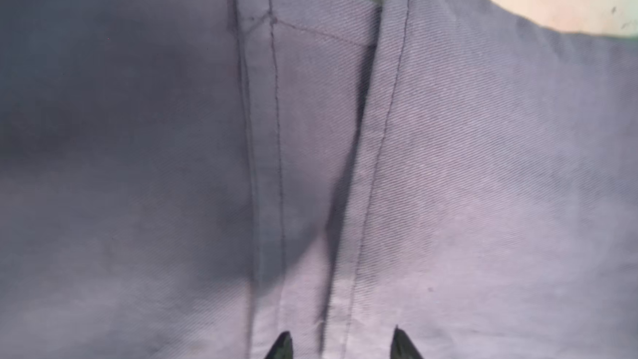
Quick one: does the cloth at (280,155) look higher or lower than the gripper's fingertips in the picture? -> higher
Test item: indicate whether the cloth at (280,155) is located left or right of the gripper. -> left
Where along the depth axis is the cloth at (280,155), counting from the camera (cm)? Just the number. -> 12.8
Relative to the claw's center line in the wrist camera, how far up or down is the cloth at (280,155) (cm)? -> 4.9 up
